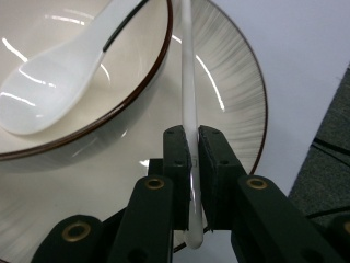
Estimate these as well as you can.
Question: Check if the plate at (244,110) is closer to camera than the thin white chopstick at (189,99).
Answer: No

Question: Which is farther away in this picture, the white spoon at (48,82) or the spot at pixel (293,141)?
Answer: spot at pixel (293,141)

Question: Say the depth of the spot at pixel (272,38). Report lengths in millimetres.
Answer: 187

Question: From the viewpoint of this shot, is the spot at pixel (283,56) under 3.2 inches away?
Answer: No

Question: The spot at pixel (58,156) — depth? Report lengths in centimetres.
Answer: 7.5

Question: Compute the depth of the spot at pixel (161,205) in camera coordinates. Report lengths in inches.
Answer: 2.4

